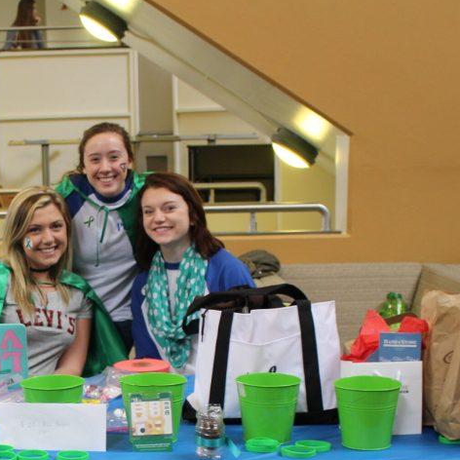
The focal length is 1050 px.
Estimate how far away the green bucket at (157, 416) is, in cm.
222.3
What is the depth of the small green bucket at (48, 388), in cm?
229.7
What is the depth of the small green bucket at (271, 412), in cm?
216.8
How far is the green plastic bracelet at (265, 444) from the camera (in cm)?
213.1
